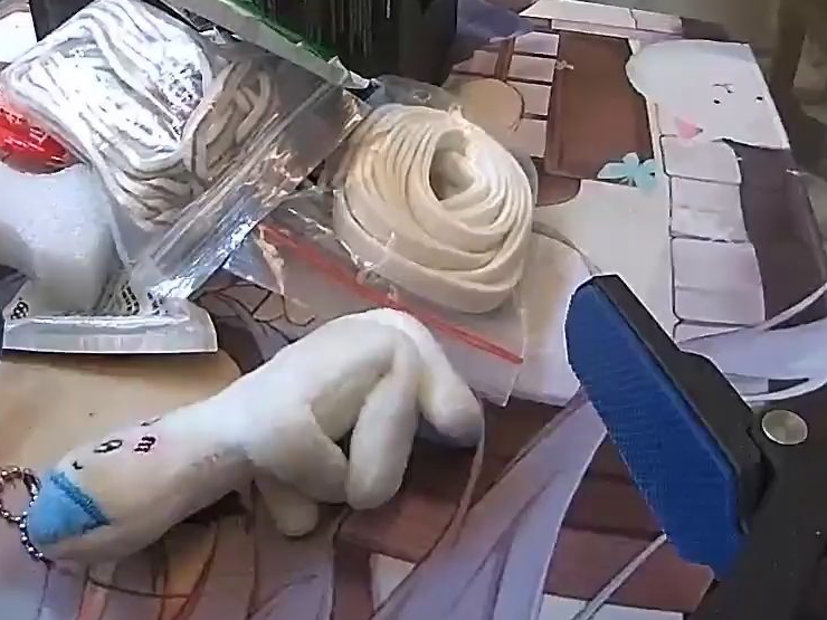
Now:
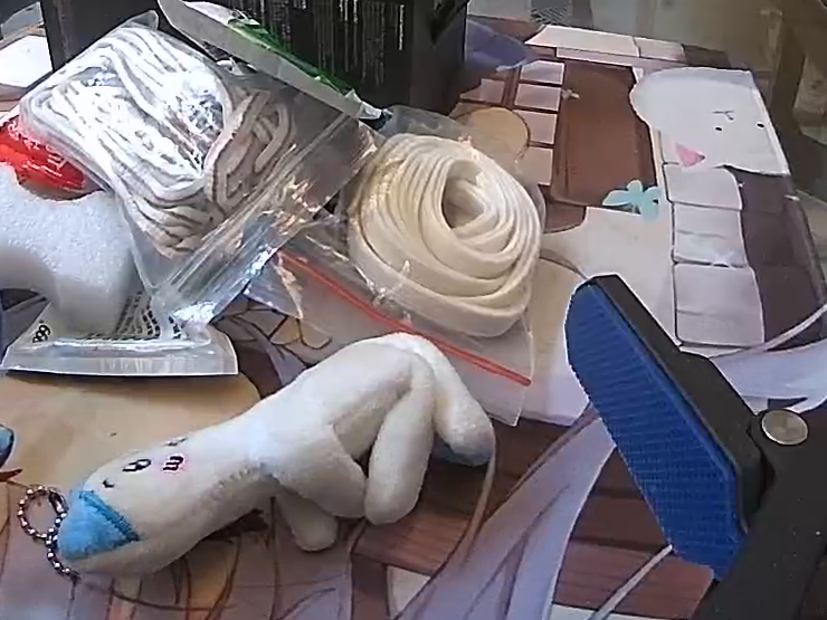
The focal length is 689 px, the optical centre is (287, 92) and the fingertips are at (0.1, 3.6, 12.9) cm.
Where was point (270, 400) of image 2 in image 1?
[247, 379]
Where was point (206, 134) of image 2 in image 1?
[185, 104]
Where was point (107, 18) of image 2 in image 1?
out of view
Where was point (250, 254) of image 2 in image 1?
[231, 226]
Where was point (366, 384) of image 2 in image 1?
[346, 363]
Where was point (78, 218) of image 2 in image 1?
[57, 192]
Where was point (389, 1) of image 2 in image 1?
out of view
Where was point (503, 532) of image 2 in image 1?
[492, 517]
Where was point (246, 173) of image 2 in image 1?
[226, 144]
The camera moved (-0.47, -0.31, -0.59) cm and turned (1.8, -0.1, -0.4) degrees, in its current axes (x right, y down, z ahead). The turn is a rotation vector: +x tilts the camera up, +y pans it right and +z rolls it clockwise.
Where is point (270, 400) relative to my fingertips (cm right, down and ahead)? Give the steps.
In image 1: (247, 379)
Lens distortion: large, but it mostly cancels out here
With the camera's turn undone = (247, 379) rotated by (-1.8, 0.1, 0.4) degrees = (246, 404)
Shift in x = 246 − 270 = -24 px
Pixels from centre = 246 − 287 = -41 px
Depth = (focal length × move right − pixels from centre × move ahead) / shift = (689 × (-0.47) − (-41) × (-0.59)) / (-24) = (-323.83 − 24.19) / (-24) = -348.02 / (-24) = 14.5 cm
Right of the camera ≈ -0.4 cm
Down from the camera ≈ 7.0 cm
Offset = (right, down, depth) − fingertips = (-0.4, 7.0, 14.5) − (0.1, 3.6, 12.9) = (-0.5, 3.4, 1.6) cm
Is that point where the fingertips would close? no
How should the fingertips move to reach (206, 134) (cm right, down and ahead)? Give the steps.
In image 1: (185, 104)
Lens distortion: small
With the camera's turn undone = (185, 104) rotated by (-1.8, 0.1, 0.4) degrees = (186, 125)
Shift in x = 186 − 206 = -20 px
Pixels from centre = 186 − 287 = -101 px
Depth = (focal length × move right − pixels from centre × move ahead) / shift = (689 × (-0.47) − (-101) × (-0.59)) / (-20) = (-323.83 − 59.59) / (-20) = -383.42 / (-20) = 19.2 cm
Right of the camera = (x − centre x) × depth / focal length = (206 − 287) × 19.2 / 689 = -2.3 cm
Down from the camera = (y − centre y) × depth / focal length = (134 − 92) × 19.2 / 689 = 1.2 cm
Offset = (right, down, depth) − fingertips = (-2.3, 1.2, 19.2) − (0.1, 3.6, 12.9) = (-2.4, -2.4, 6.3) cm
Is that point where the fingertips would close? no
